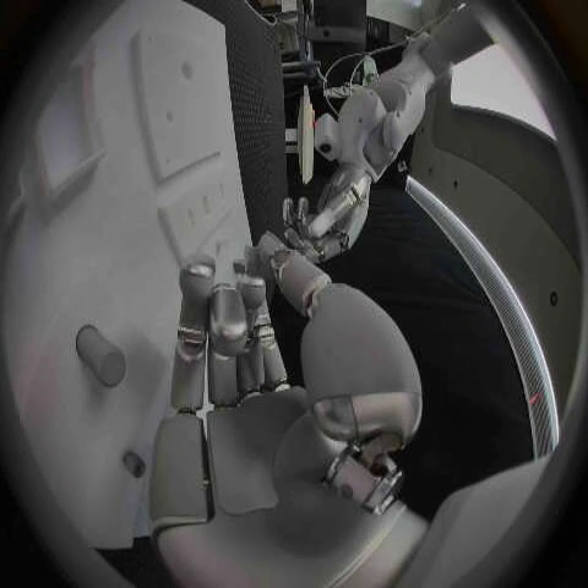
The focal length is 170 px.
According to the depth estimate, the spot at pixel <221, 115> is 6.0in from the camera.
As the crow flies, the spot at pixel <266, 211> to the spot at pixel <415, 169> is 93.4in.
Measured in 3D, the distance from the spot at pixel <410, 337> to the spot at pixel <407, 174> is 83.4in.
